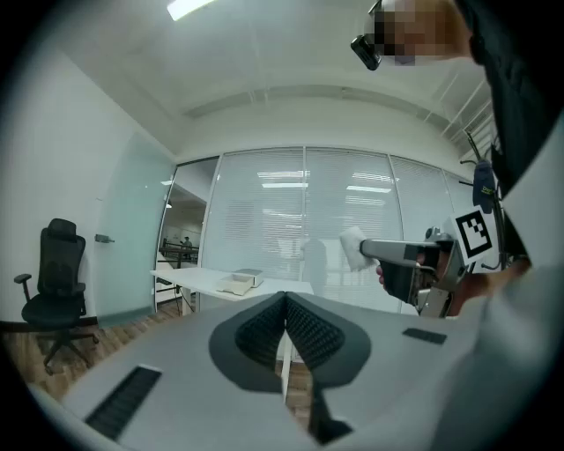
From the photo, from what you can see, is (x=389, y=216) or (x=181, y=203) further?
(x=181, y=203)

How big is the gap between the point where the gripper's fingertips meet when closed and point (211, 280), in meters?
0.979

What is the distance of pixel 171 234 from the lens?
2667mm

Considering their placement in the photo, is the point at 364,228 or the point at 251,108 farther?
the point at 251,108

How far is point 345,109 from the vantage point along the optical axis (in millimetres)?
1465

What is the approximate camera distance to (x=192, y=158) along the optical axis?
5.280 ft

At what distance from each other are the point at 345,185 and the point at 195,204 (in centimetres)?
324.4

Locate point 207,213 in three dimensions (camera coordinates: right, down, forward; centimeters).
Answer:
(-86.7, -13.7, 141.0)

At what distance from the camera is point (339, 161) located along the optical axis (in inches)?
52.00

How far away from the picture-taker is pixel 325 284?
1.099m

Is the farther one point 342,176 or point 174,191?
point 174,191

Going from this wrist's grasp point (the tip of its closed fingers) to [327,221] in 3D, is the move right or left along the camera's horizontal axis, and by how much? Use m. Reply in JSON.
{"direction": "right", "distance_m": 0.409}

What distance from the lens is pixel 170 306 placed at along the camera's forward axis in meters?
1.558

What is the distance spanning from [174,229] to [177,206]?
1.911 feet

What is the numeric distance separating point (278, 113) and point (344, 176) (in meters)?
1.342

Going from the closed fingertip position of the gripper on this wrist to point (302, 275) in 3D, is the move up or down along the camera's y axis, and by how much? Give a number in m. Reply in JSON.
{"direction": "down", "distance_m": 0.394}

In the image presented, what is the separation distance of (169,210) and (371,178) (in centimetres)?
393.7

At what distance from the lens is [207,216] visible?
140.4 cm

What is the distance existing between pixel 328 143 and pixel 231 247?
1593 millimetres

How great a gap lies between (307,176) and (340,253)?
0.834 metres

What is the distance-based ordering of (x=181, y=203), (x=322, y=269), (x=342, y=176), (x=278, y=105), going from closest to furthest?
(x=322, y=269), (x=342, y=176), (x=278, y=105), (x=181, y=203)

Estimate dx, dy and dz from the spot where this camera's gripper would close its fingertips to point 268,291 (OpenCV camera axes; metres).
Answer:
(-0.098, 0.354, 0.661)

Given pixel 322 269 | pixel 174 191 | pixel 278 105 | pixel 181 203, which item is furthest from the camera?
pixel 181 203

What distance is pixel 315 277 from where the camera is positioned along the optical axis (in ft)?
3.682

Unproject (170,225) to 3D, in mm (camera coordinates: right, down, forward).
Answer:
(-2720, -10, 2662)

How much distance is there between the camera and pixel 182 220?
287.8cm

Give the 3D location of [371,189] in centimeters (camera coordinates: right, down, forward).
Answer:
(92.0, -37.2, 121.0)
